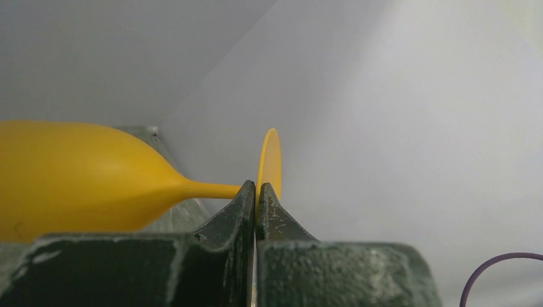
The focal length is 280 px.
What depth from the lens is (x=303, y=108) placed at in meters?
0.735

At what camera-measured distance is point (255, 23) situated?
2.463 feet

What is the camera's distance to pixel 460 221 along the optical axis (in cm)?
64.9

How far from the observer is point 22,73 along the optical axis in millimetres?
454

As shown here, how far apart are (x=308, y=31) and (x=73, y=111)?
58.5 cm

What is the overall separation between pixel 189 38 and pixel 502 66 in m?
0.697

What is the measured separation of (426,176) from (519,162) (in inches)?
7.43

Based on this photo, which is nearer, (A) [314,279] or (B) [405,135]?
(A) [314,279]

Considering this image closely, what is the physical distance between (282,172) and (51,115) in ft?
1.799

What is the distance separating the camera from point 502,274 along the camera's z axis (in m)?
0.643

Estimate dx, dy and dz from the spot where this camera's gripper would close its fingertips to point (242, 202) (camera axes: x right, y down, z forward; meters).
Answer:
(-0.005, 0.001, -0.039)

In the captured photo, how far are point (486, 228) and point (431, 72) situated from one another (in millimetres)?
385

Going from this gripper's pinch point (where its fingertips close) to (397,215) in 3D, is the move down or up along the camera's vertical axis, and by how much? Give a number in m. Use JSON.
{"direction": "down", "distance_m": 0.133}

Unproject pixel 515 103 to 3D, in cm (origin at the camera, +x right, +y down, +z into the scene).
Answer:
(53.1, -11.3, 59.3)

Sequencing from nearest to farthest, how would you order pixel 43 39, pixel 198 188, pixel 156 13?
pixel 198 188
pixel 43 39
pixel 156 13

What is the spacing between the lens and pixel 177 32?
594 millimetres

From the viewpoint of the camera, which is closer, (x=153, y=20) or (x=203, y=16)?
(x=153, y=20)

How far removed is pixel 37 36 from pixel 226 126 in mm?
471

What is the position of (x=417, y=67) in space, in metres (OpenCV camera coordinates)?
(0.341, -0.204, 0.638)

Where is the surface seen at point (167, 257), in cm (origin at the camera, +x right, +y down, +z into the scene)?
(-1.2, 1.2, 3.3)

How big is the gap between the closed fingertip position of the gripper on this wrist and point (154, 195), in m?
0.058

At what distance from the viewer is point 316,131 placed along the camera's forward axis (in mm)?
732

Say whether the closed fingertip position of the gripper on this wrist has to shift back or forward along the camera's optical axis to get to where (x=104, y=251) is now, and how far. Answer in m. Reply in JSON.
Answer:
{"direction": "back", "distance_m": 0.116}

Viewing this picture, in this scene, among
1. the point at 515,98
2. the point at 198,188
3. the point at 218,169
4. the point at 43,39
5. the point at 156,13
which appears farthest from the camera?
the point at 218,169

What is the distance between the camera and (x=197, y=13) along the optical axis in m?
0.586

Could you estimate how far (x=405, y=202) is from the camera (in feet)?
2.227

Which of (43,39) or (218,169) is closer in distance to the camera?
(43,39)
